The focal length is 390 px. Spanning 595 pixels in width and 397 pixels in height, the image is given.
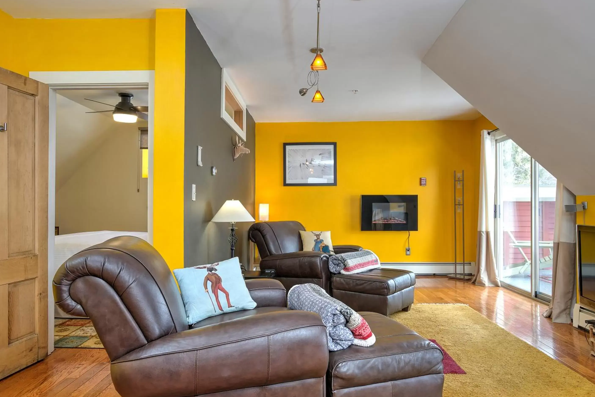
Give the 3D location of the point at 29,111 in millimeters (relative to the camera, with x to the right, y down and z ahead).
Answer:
(-1959, -638, 2844)

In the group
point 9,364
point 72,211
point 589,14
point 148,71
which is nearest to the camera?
point 589,14

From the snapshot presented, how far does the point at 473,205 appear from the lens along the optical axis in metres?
6.56

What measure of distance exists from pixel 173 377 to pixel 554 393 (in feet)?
7.07

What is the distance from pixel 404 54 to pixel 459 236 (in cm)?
379

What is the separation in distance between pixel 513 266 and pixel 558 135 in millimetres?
2977

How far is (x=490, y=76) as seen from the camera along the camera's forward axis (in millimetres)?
3151

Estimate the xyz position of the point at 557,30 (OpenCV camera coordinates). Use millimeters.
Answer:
(1530, -990, 2296)

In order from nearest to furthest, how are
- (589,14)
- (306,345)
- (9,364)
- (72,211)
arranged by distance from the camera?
1. (306,345)
2. (589,14)
3. (9,364)
4. (72,211)

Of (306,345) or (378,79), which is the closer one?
(306,345)

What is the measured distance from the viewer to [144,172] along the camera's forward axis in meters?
6.83

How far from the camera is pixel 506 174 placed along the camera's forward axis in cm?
561

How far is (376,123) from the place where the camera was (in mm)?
6741

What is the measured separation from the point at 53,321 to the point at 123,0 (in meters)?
2.56

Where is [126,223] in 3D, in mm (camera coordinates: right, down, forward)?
(-3079, 445, 7000)

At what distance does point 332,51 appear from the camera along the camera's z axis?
3.79m

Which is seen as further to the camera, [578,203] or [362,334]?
[578,203]

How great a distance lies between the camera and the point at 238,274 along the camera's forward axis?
8.01ft

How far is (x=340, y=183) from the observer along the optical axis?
6.73 metres

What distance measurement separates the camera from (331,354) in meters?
1.78

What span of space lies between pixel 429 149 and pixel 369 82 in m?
2.46

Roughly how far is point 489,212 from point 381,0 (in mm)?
4067

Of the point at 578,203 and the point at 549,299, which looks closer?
the point at 578,203
